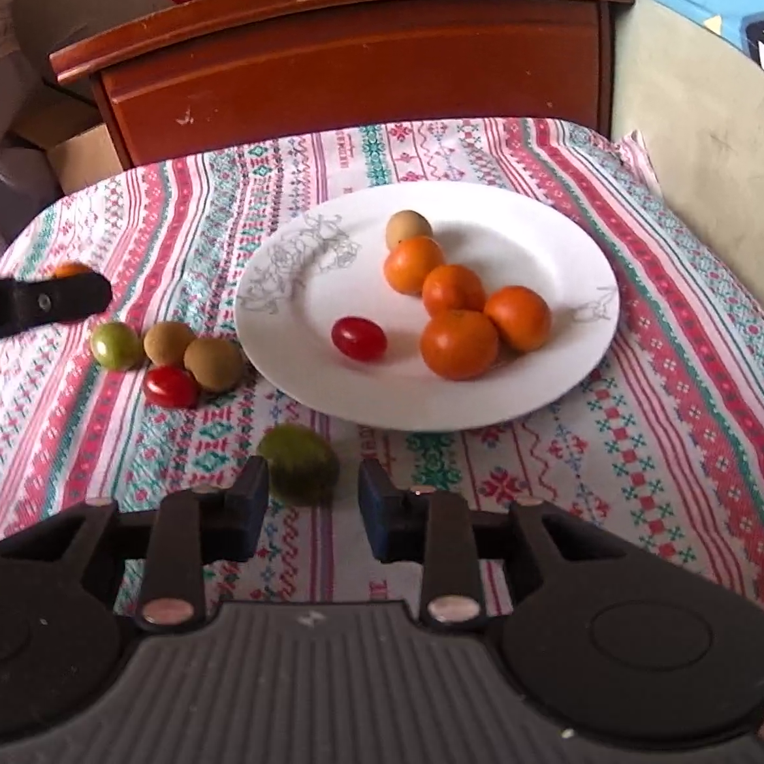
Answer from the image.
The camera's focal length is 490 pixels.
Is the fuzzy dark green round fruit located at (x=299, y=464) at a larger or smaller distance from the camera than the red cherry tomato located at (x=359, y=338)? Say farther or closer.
Closer
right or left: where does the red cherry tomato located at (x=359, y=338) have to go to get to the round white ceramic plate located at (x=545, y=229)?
Right
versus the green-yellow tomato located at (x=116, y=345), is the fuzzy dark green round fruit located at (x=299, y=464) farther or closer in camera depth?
Closer
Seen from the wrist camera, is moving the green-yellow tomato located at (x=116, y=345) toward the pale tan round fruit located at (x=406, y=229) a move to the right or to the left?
Right
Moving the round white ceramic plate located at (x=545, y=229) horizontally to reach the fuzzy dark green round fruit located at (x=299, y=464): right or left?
Left
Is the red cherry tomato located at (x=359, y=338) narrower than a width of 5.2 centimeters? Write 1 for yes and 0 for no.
1
